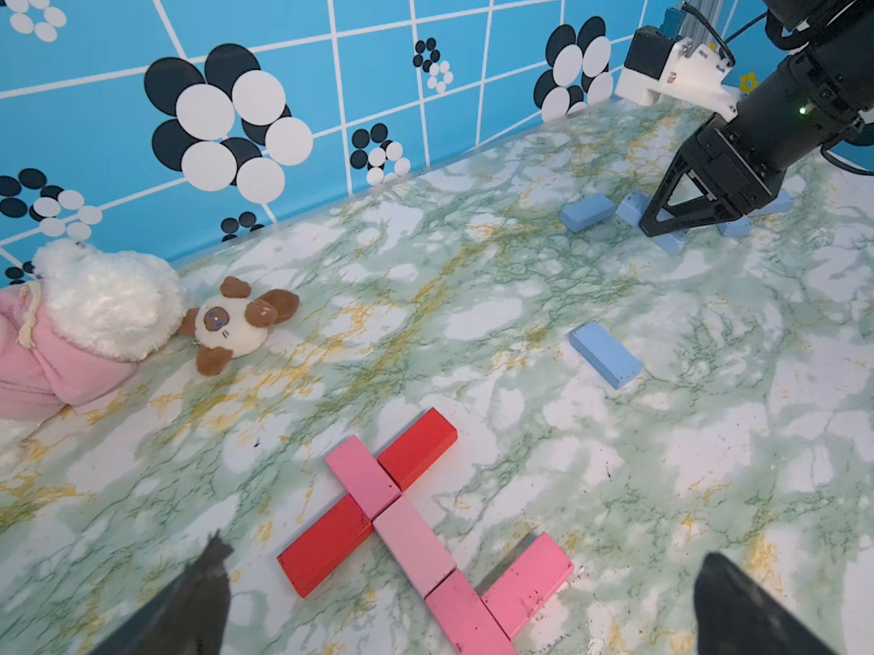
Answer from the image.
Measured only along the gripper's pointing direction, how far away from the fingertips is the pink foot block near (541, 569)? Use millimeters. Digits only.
151
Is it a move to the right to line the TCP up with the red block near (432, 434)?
no
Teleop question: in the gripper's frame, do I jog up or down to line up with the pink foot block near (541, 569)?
down
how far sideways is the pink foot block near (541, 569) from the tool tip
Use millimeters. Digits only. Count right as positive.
+60
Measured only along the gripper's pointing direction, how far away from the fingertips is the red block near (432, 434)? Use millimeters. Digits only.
242
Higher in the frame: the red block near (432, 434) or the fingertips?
the red block near (432, 434)
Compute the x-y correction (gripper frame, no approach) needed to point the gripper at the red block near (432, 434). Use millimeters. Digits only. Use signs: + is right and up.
-16, -175
